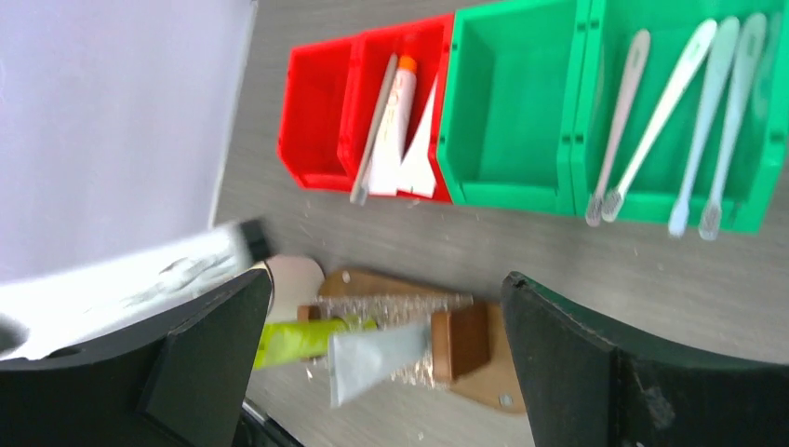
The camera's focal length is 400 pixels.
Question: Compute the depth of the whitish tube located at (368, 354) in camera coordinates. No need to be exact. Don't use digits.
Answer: thirty-one centimetres

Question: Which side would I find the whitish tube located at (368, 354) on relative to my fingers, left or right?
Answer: left

